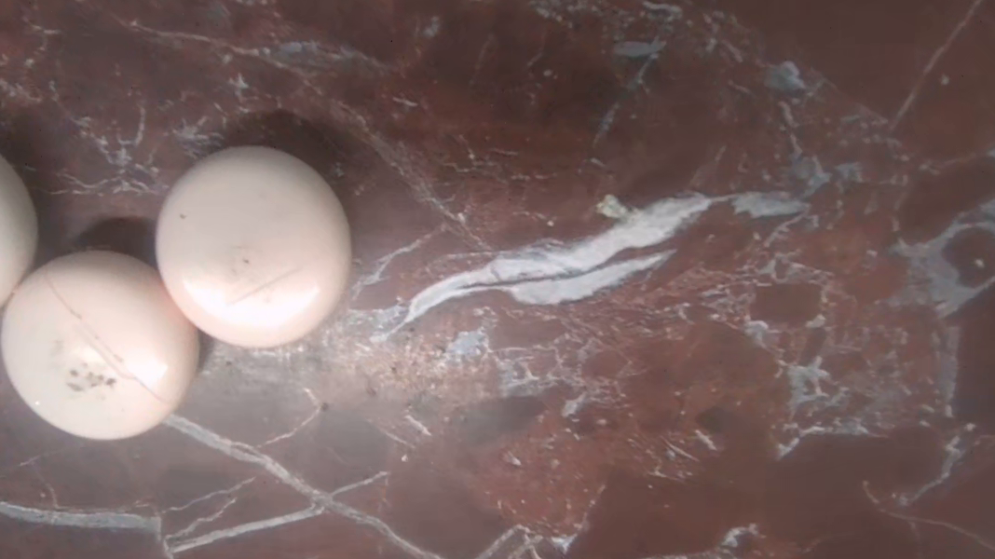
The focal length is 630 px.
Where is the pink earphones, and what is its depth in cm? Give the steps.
Pixel: (254, 243)
Opposite edges: (180, 308), (329, 186)
Apparent size = √((329 - 180)² + (308 - 186)²) = 193 px
Real size ≈ 4.8 cm
Depth = focal length × real size / apparent size = 630 × 4.8 / 193 = 15.7 cm
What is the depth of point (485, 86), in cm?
16.7
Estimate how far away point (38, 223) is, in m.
0.173
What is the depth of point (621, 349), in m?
0.193
